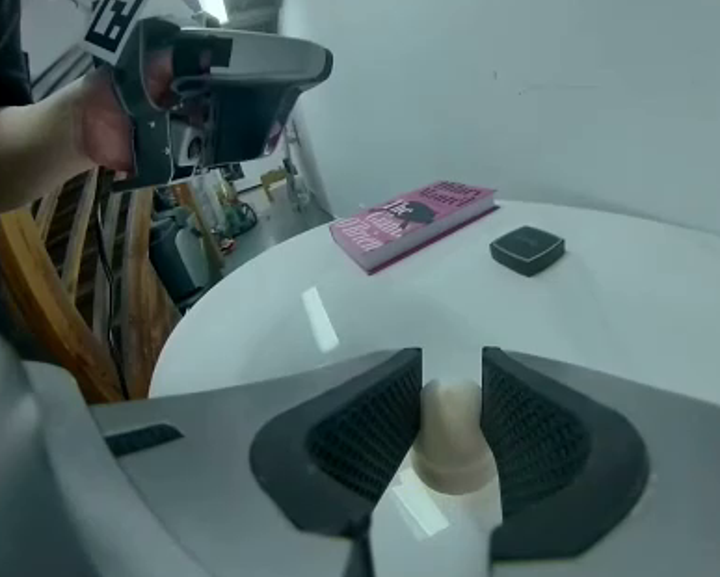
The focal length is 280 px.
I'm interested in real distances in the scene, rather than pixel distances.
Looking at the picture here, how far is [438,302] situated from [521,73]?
383 mm

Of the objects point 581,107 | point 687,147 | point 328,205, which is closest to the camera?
point 687,147

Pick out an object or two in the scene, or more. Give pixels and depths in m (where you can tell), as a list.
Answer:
- pink book [413,220]: 0.388 m
- black square compact [529,248]: 0.260 m
- small beige makeup sponge [451,434]

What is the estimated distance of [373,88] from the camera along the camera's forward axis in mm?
830

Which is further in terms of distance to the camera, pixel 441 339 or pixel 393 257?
pixel 393 257

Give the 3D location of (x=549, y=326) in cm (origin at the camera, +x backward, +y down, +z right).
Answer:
(-20.1, 3.9, 15.1)

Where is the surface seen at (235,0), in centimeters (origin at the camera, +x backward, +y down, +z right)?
(-202.3, -277.6, -158.2)

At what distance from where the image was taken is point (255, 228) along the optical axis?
13.103 feet

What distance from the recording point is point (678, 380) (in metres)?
0.113

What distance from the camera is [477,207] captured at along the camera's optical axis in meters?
0.389

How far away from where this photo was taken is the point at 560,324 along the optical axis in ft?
0.645

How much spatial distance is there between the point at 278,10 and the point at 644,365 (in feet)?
11.824

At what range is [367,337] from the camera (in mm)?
277

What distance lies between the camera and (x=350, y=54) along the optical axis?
0.888m

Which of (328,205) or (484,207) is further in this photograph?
(328,205)

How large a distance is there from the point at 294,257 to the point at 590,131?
1.637ft

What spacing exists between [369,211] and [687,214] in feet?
1.550

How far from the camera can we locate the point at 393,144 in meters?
0.865
